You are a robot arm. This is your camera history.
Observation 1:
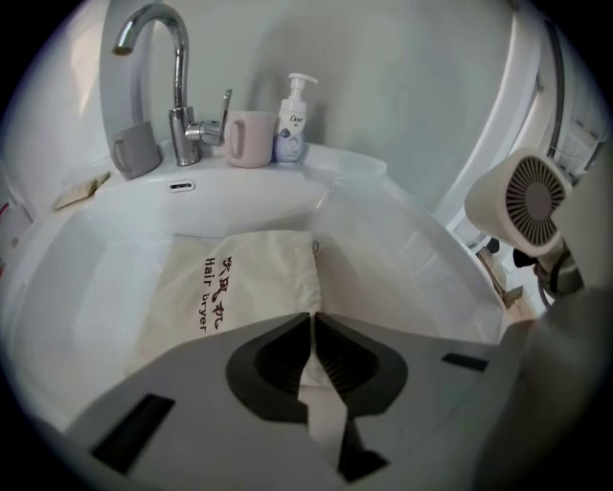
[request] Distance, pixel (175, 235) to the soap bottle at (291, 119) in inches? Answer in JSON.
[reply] {"result_in": 12.5}
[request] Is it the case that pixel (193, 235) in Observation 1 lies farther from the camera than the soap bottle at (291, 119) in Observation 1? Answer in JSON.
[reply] {"result": true}
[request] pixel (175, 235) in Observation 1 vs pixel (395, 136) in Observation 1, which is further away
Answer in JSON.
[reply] {"result": "pixel (395, 136) in Observation 1"}
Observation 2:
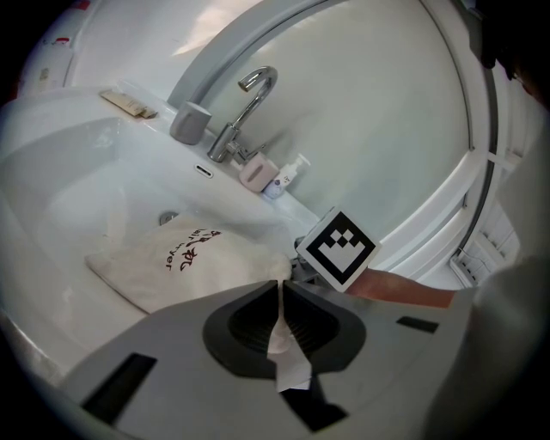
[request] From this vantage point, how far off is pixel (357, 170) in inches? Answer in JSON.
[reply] {"result_in": 23.2}
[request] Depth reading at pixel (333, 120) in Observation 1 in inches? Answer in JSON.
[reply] {"result_in": 14.6}
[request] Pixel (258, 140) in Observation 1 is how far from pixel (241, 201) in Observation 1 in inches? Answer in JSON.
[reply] {"result_in": 4.4}
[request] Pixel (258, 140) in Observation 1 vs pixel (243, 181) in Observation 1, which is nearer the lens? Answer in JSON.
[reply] {"result": "pixel (258, 140) in Observation 1"}
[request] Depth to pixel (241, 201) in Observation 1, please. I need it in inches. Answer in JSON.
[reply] {"result_in": 9.8}
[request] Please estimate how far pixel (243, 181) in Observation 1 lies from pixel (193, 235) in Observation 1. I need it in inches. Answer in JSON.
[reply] {"result_in": 6.2}
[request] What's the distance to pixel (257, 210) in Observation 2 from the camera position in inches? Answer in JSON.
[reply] {"result_in": 15.1}
